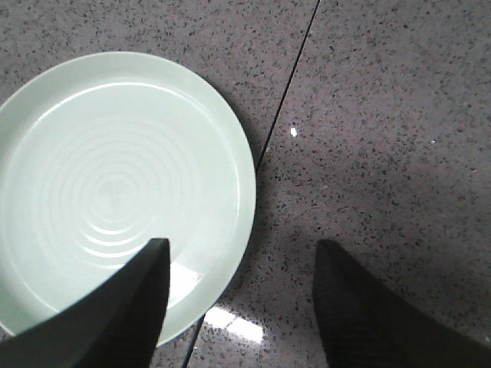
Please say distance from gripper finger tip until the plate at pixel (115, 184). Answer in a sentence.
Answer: The plate at pixel (115, 184) is 14.5 cm away.
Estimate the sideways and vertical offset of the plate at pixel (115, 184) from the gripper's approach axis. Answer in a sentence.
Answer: It's 7.9 cm left and 2.2 cm down.
